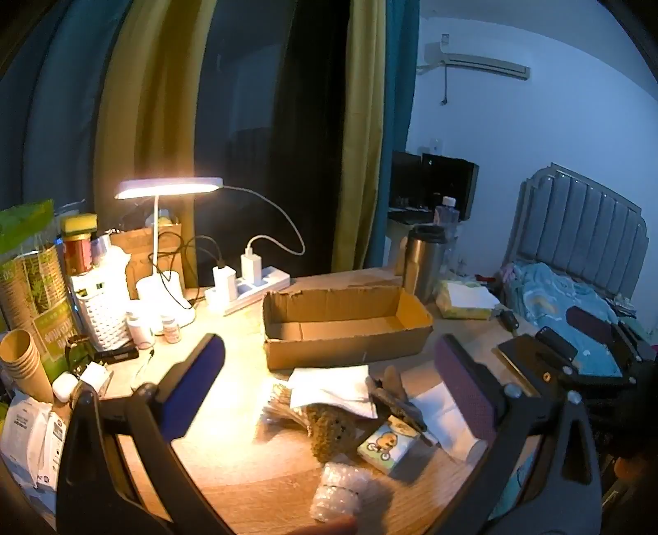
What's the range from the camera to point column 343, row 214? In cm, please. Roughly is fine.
Approximately 105 centimetres.

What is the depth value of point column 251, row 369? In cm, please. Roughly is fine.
I'd say 34 centimetres.

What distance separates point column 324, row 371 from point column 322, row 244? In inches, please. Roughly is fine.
My estimate is 36 inches.

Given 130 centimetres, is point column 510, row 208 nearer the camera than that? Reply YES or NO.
NO

